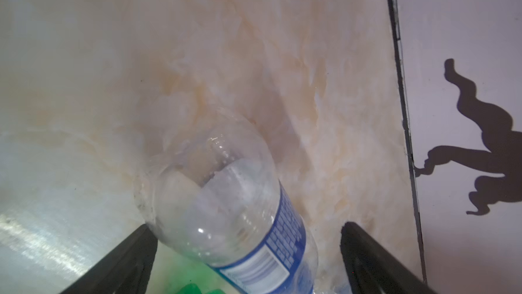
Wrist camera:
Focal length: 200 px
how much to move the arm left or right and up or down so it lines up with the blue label Right by 0.3in; down by 0.6in.
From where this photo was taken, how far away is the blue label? About 3.7in.
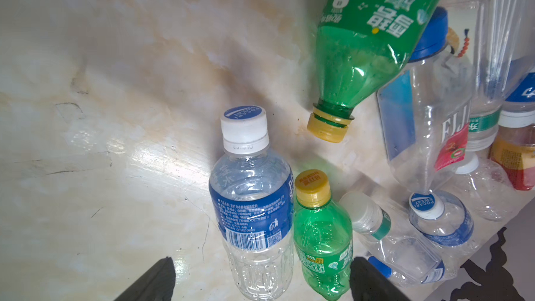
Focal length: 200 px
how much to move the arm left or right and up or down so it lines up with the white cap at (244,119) Left by 0.3in; up by 2.1in.
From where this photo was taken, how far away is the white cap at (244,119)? About 4.7in.
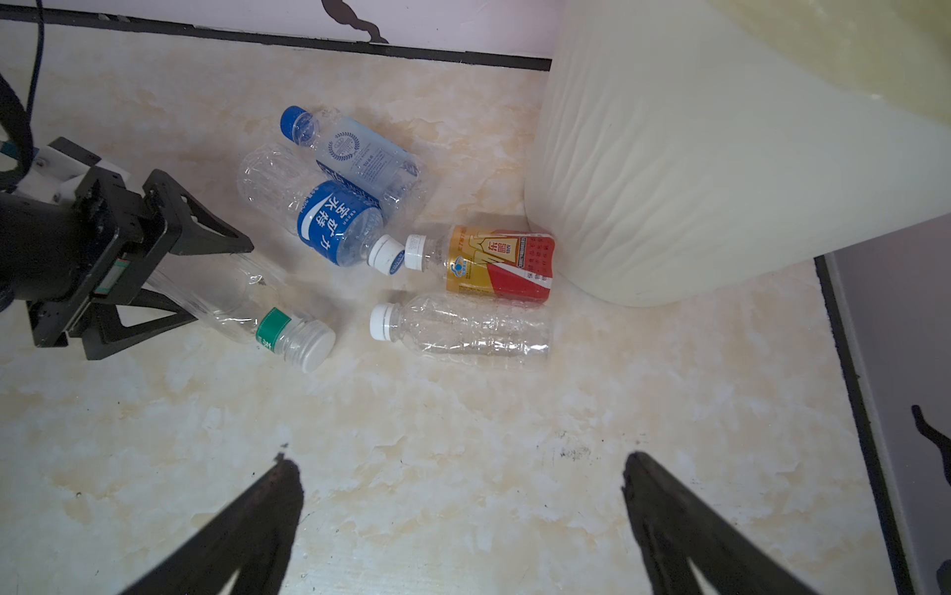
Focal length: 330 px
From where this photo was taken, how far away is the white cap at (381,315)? About 11.4in.
